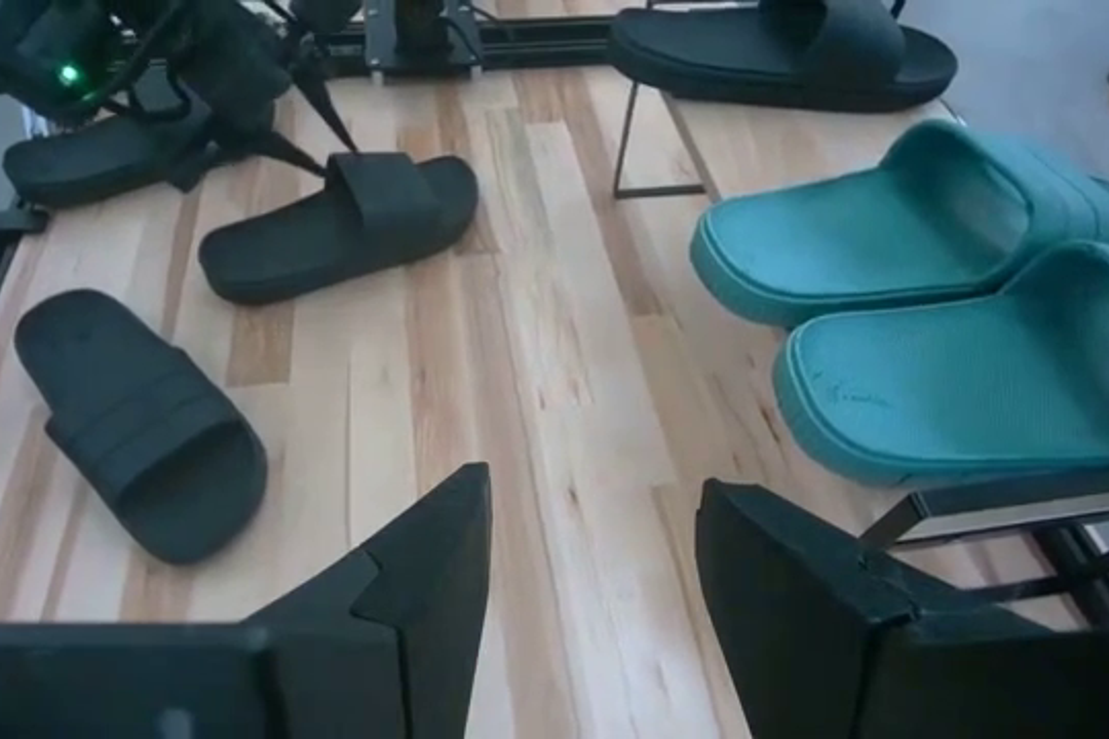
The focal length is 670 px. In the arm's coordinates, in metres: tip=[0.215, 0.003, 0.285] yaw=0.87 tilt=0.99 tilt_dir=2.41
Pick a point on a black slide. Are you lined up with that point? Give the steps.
Black slide: at (146, 428)
Going straight down, the gripper lands at: (517, 737)
Gap right in the picture ≈ -0.228 m
Gap up in the picture ≈ 0.156 m
Picture right, in the arm's axes = (cos(yaw), sin(yaw)) = (cos(0.87), sin(0.87)) = (0.645, 0.764)
Picture up, in the arm's axes = (-sin(yaw), cos(yaw)) = (-0.764, 0.645)
Move = gap right · picture right + gap up · picture up = -0.228 · (0.645, 0.764) + 0.156 · (-0.764, 0.645) = (-0.266, -0.074) m
Target = tip + move = (0.215, 0.003) + (-0.266, -0.074) = (-0.051, -0.071) m
Distance to move = √((-0.266)² + (-0.074)²) = 0.276 m
Lined up (within 0.02 m)? 0.276 ≥ 0.02, so no
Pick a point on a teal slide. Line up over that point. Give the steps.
Teal slide: at (912, 232)
Going straight down, the gripper lands at: (517, 737)
Gap right in the picture ≈ 0.199 m
Gap up in the picture ≈ 0.219 m
Picture right, in the arm's axes = (cos(yaw), sin(yaw)) = (cos(0.87), sin(0.87)) = (0.645, 0.764)
Picture up, in the arm's axes = (-sin(yaw), cos(yaw)) = (-0.764, 0.645)
Move = gap right · picture right + gap up · picture up = 0.199 · (0.645, 0.764) + 0.219 · (-0.764, 0.645) = (-0.039, 0.293) m
Target = tip + move = (0.215, 0.003) + (-0.039, 0.293) = (0.176, 0.296) m
Distance to move = √((-0.039)² + 0.293²) = 0.296 m
Lined up already (within 0.02 m)? 0.296 ≥ 0.02, so no
